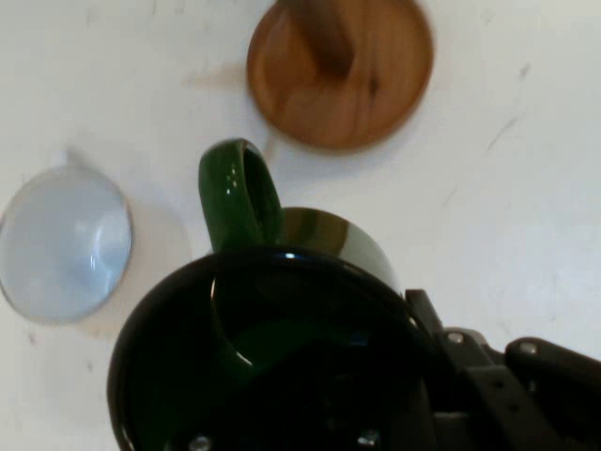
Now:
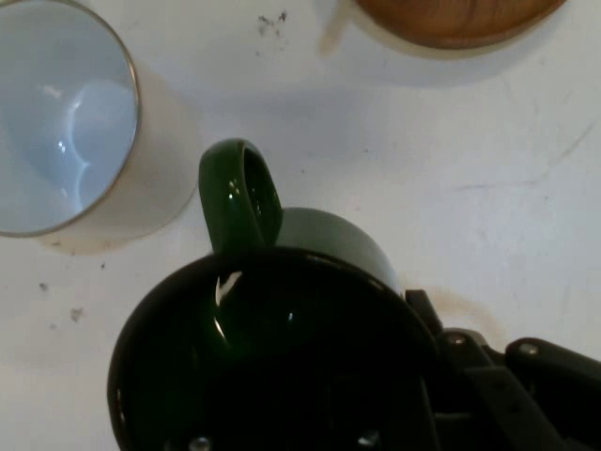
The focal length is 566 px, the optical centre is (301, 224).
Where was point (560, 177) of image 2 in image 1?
[441, 223]
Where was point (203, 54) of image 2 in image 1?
[183, 181]
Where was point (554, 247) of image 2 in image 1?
[446, 274]
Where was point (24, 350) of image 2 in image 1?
[81, 420]
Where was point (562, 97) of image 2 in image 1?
[432, 167]
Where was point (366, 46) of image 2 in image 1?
[293, 156]
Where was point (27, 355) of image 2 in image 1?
[83, 423]
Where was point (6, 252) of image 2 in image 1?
[61, 347]
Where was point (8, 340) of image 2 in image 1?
[69, 414]
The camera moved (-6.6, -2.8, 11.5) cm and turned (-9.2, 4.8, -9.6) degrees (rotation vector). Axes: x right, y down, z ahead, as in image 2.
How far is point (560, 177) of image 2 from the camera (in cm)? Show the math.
Match in image 1: (441, 223)
Lens distortion: small
Without the rotation = (441, 223) rotated by (9.2, -4.8, 9.6) degrees = (399, 152)
Parallax in x = 399 - 560 = -161 px
Pixels from centre = 399 - 301 = 98 px
Depth = (focal length · move right - pixels from centre · move ahead) / parallax = (566 · (-6.6) - 98 · 11.5) / (-161) = (-3735.6 - 1127) / (-161) = -4862.6 / (-161) = 30.2 cm
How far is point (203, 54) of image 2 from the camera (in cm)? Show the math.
Match in image 1: (183, 181)
Lens distortion: small
Without the rotation = (183, 181) rotated by (9.2, -4.8, 9.6) degrees = (146, 62)
Parallax in x = 146 - 203 = -57 px
Pixels from centre = 146 - 301 = -155 px
Depth = (focal length · move right - pixels from centre · move ahead) / parallax = (566 · (-6.6) - (-155) · 11.5) / (-57) = (-3735.6 - (-1782.5)) / (-57) = -1953.1 / (-57) = 34.3 cm
